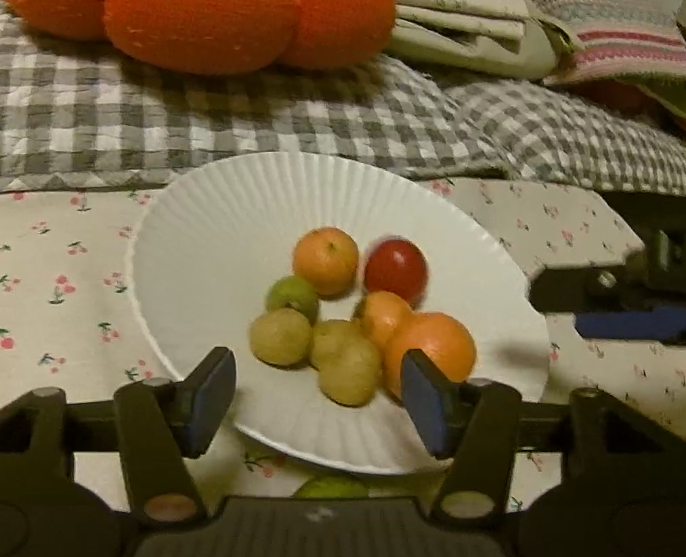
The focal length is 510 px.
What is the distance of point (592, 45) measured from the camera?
0.554 m

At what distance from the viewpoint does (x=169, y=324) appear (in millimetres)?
193

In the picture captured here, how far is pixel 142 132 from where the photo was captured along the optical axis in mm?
291

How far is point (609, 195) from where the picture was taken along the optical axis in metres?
0.564

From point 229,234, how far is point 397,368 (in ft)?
0.387

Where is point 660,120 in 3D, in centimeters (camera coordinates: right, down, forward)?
(55.5, -26.0, 71.8)

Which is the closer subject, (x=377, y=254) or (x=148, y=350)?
(x=148, y=350)

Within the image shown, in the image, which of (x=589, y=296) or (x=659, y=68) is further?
(x=659, y=68)

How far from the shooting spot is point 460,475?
0.072m

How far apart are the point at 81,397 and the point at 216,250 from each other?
101mm

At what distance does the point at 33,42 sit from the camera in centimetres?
28.0

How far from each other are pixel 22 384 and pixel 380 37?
342 mm

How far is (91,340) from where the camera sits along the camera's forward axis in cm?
20.9

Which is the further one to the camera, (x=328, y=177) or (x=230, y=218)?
(x=328, y=177)

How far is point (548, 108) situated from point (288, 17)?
1.169 ft

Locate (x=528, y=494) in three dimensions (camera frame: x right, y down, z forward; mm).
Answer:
(89, 105, 216)

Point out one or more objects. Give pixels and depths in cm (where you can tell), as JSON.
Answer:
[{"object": "green fruit", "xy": [330, 488]}, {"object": "white fluted plate", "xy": [217, 219], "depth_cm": 26.0}, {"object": "blurred red fruit", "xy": [395, 270], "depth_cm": 25.6}]

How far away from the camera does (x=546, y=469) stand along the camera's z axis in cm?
22.9
